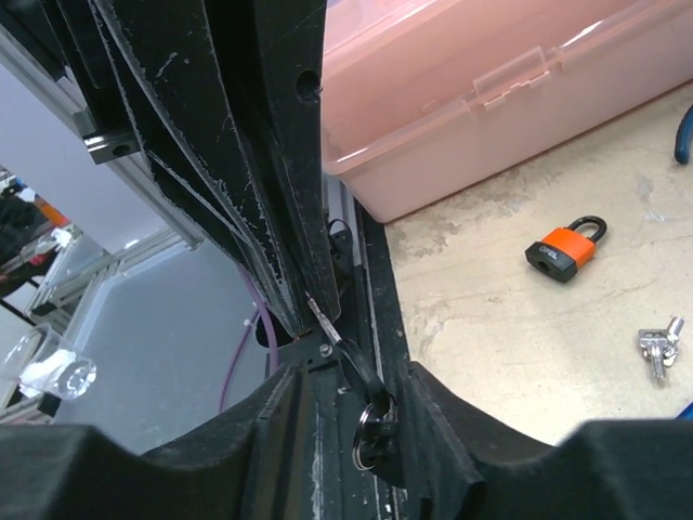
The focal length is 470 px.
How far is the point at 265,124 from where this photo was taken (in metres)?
0.13

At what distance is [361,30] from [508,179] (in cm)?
23.1

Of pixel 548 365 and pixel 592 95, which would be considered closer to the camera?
pixel 548 365

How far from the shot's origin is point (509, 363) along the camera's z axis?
388mm

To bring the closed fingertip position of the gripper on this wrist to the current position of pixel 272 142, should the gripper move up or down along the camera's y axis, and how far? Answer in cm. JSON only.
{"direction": "up", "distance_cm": 7.1}

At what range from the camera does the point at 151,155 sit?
156 mm

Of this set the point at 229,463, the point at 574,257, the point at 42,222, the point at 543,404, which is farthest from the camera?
the point at 42,222

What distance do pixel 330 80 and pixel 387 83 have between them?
0.182 feet

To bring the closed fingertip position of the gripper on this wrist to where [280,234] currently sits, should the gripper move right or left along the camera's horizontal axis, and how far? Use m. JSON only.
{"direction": "left", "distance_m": 0.021}

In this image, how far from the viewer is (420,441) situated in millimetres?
105

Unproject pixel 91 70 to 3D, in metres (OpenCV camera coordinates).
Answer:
(-0.068, -0.051, 0.127)

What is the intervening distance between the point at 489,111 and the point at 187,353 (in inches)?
18.62

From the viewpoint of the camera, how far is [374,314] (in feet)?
1.67

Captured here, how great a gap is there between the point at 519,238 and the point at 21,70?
648mm

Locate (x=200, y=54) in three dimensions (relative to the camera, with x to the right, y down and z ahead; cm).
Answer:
(-3.4, -4.8, 11.1)

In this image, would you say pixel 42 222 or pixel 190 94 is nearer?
pixel 190 94

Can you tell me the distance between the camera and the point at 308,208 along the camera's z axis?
0.14 m

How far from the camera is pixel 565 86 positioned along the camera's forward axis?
46.5 cm

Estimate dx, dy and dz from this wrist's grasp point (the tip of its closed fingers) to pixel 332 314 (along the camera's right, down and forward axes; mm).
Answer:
(-6, -19, 15)

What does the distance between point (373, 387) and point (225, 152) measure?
7.5 cm

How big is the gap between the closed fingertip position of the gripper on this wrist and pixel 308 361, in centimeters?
36.2

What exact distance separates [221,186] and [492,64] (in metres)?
0.40

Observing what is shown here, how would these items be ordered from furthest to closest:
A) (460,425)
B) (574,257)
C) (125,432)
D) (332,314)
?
1. (125,432)
2. (574,257)
3. (332,314)
4. (460,425)

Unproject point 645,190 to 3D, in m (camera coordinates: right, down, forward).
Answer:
(0.280, -0.065, 0.430)

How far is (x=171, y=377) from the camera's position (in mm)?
607

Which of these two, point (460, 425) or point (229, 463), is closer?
point (229, 463)

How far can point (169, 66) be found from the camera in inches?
4.28
